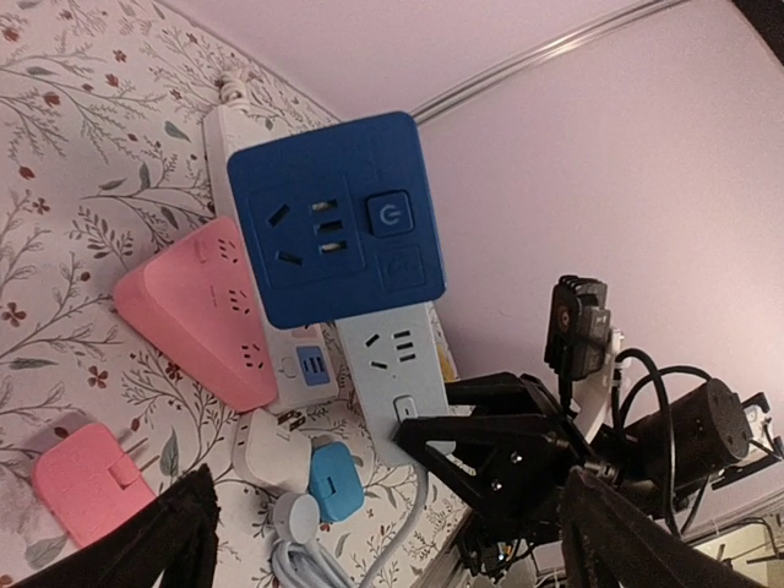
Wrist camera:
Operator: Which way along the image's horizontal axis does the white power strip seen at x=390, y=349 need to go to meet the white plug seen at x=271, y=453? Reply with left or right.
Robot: left
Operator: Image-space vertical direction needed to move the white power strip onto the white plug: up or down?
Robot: down
